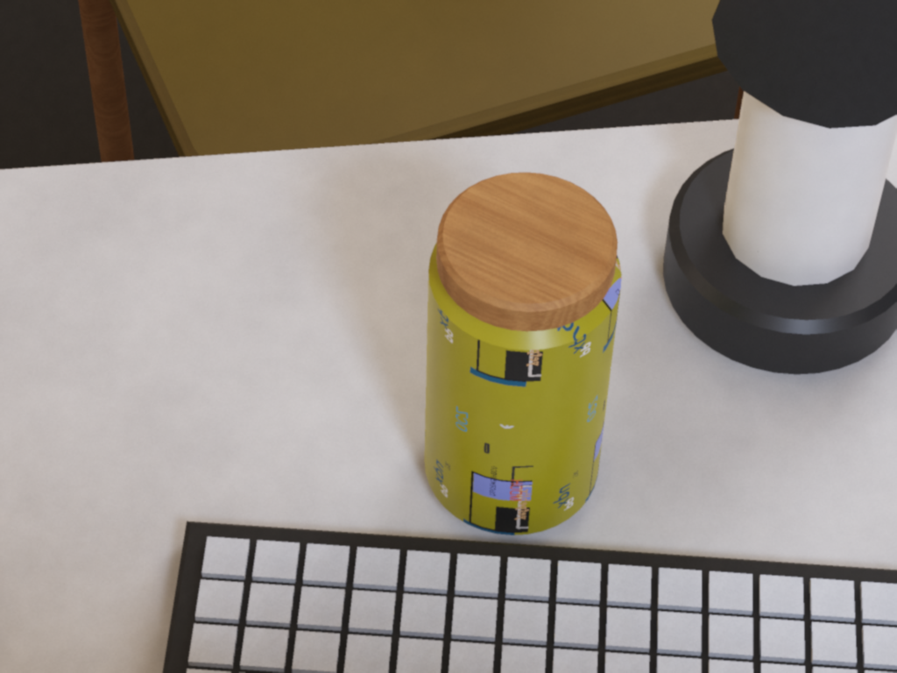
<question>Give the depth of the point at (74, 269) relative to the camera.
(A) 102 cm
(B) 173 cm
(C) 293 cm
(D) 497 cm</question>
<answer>A</answer>
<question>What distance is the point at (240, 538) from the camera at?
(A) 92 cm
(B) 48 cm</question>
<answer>A</answer>
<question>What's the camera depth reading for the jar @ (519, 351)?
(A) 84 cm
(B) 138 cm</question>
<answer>A</answer>
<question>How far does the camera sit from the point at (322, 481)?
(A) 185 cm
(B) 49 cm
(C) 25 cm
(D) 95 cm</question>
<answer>D</answer>
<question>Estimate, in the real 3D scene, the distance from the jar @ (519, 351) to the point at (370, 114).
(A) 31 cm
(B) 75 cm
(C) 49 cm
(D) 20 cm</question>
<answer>B</answer>
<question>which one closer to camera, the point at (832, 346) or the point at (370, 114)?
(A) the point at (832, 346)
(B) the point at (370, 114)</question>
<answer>A</answer>
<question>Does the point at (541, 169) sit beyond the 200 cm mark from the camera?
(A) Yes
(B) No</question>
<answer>B</answer>
